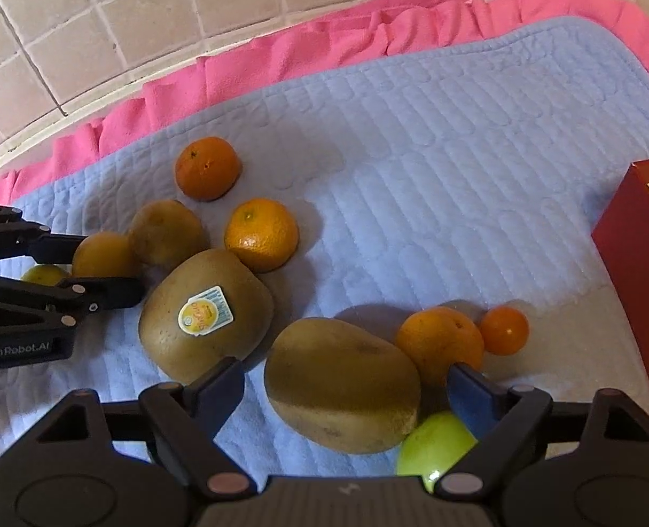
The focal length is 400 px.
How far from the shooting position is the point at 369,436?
0.14m

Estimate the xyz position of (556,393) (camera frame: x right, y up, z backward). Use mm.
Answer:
(112, -63, -162)

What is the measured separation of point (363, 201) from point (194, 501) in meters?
0.19

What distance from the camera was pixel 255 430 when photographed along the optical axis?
17.4 centimetres

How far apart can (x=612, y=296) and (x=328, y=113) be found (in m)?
0.22

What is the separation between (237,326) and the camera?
0.17 m

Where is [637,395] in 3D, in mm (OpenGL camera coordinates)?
(163, -69, -153)

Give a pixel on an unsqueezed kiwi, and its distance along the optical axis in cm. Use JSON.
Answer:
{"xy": [342, 384], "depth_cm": 13.8}

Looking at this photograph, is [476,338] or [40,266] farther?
[40,266]

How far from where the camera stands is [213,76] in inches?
11.12

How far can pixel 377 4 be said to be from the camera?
0.962 ft

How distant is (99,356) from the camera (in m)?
0.20

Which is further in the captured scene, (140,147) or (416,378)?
(140,147)

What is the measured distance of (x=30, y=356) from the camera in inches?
4.99

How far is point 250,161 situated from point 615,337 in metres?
0.24

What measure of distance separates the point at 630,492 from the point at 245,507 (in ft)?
0.20

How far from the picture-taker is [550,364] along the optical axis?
0.558ft

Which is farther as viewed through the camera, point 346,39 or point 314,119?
point 346,39
